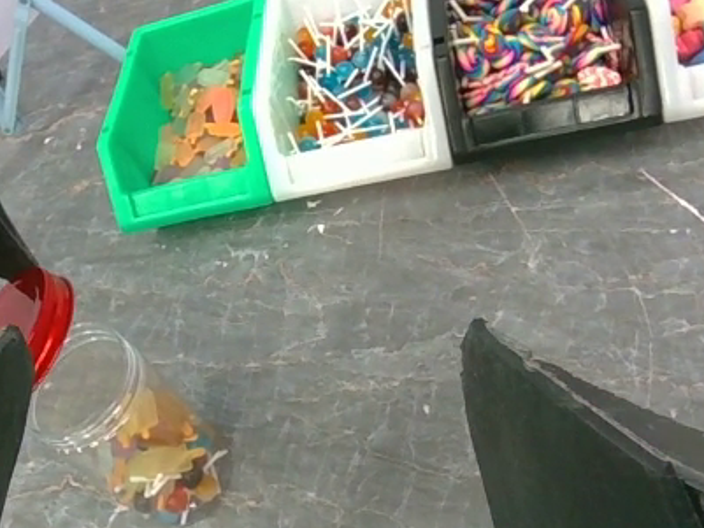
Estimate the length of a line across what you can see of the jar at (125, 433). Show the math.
Actual size: about 6.0 cm
Edges: (88, 476), (169, 386)
Size in the image = sqrt((169 - 88)^2 + (476 - 386)^2) = 121 px
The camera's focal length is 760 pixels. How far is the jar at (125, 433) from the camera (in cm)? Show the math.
Depth = focal length * actual size / size in the image = 760 * 6.0 / 121 = 37.7 cm
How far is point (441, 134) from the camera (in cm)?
47.0
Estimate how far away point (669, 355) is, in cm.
37.8
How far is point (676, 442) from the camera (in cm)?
9.0
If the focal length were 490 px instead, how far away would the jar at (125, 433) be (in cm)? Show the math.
Depth = focal length * actual size / size in the image = 490 * 6.0 / 121 = 24.3 cm
